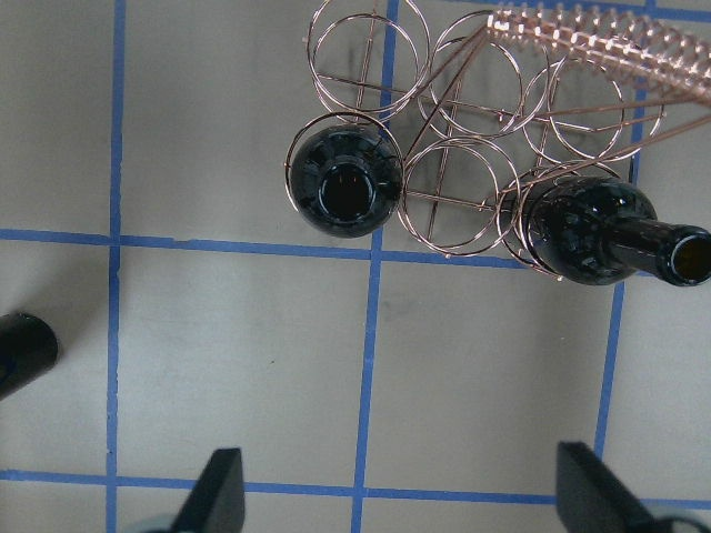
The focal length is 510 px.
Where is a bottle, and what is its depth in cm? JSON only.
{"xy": [347, 169], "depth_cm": 21.9}
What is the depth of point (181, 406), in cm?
49.5
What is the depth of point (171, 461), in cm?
50.1
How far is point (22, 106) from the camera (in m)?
0.460
